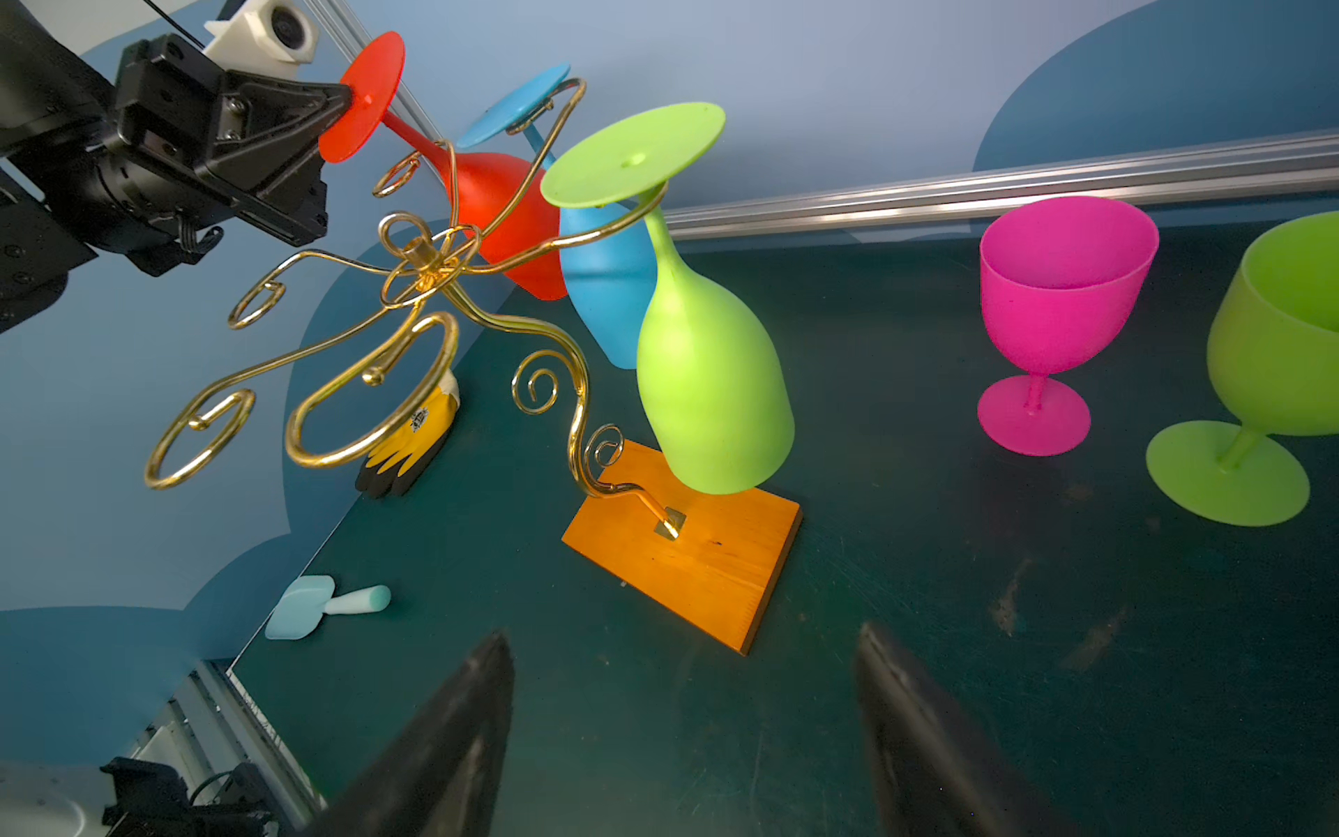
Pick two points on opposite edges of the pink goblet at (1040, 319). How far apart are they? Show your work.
True span ≈ 18.2 cm
Edge pixels: (995, 440), (1087, 197)
Apparent span = √((1087 − 995)² + (440 − 197)²) = 260 px
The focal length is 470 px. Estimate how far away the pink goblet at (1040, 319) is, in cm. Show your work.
Depth = focal length × true span / apparent span = 470 × 18.2 / 260 = 32.9 cm
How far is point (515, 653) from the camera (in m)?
0.45
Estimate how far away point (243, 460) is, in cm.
64.7
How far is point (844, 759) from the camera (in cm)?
30.8
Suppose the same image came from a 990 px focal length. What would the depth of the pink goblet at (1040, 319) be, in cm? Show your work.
Depth = focal length × true span / apparent span = 990 × 18.2 / 260 = 69.3 cm
